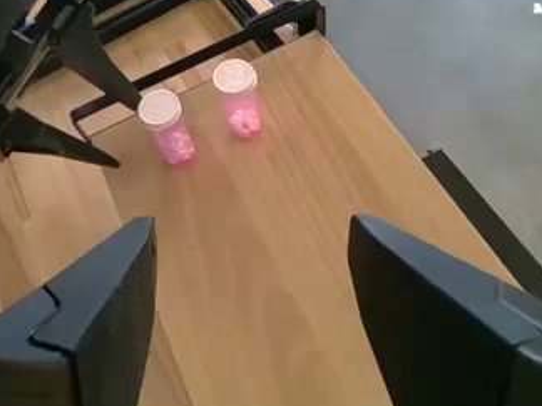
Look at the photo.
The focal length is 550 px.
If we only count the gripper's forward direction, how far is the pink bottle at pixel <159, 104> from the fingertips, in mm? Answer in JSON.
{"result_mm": 237}
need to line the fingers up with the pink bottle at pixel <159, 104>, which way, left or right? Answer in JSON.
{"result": "left"}
